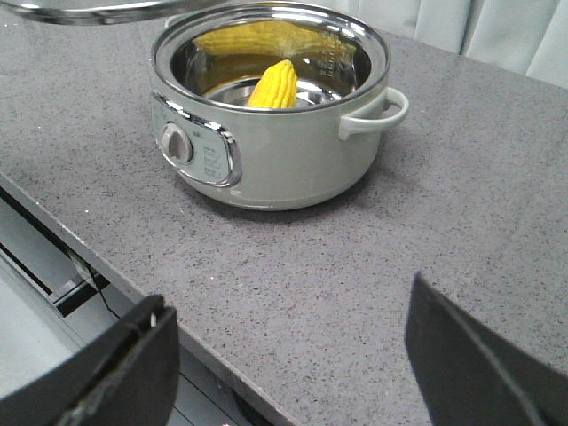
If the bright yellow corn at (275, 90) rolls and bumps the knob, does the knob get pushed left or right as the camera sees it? left
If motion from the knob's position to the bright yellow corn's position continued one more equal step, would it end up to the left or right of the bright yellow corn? right
